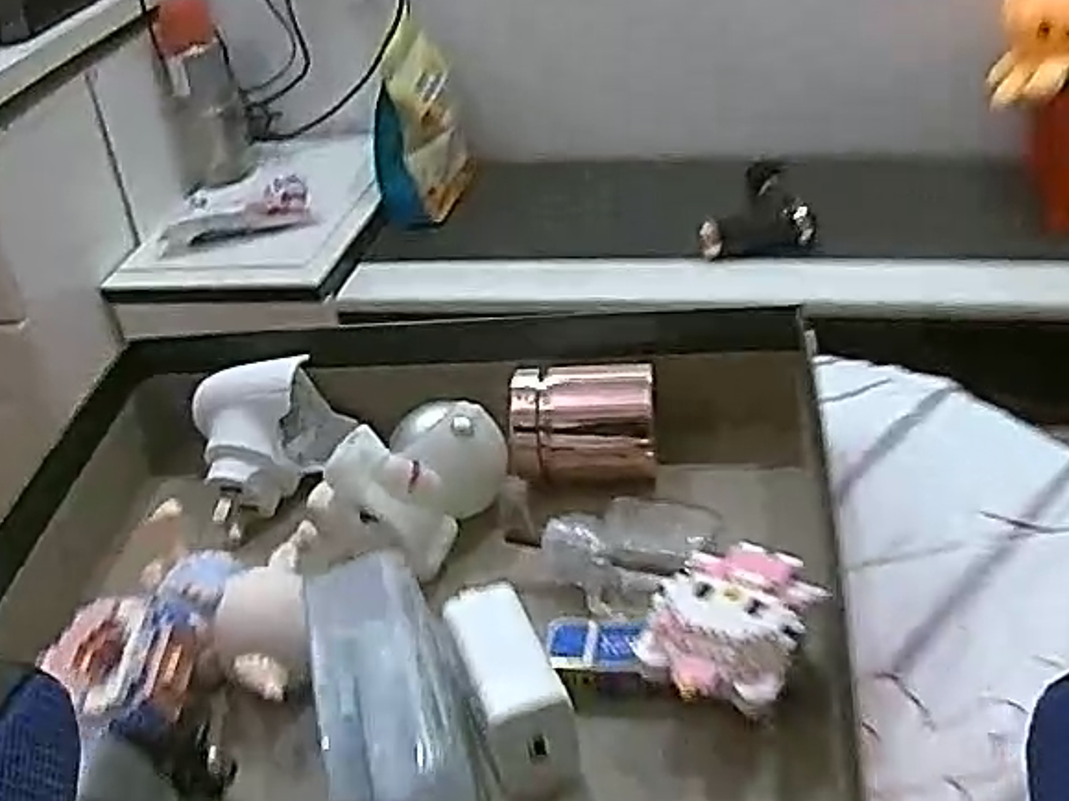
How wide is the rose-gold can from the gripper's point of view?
5.3 centimeters
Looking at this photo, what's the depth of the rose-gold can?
40.9 centimeters
